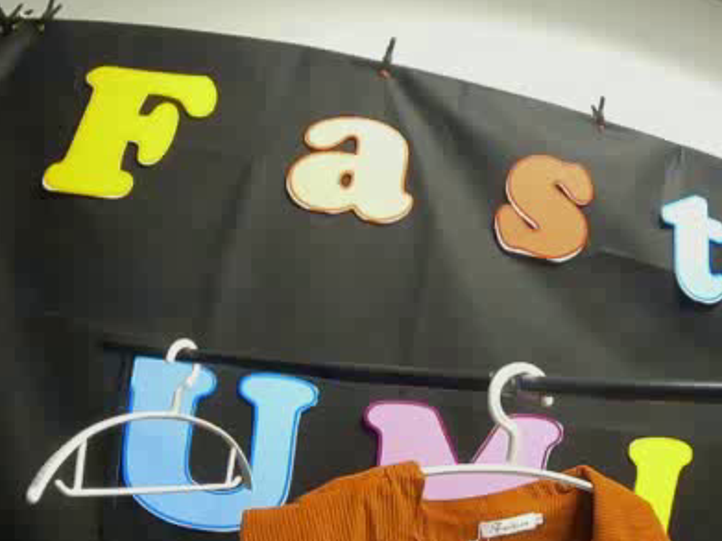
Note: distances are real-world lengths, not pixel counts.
| distance between point column 586, row 288 and point column 464, row 111 | 19.3 inches |
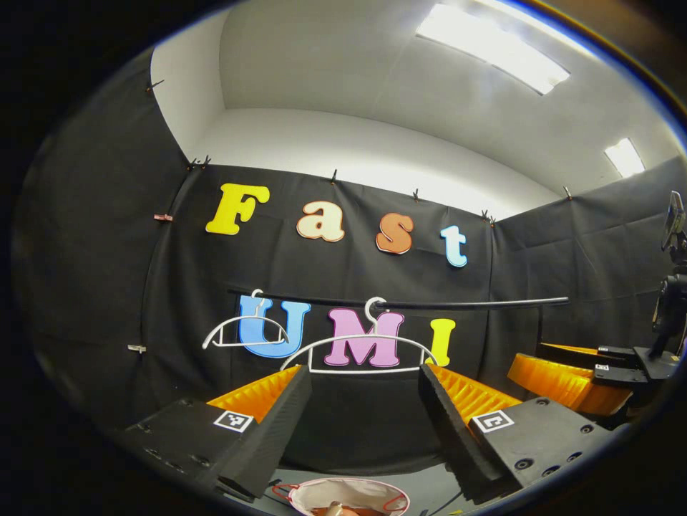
| distance between the black rail at column 409, row 304 and point column 257, row 332 | 27.7 inches |
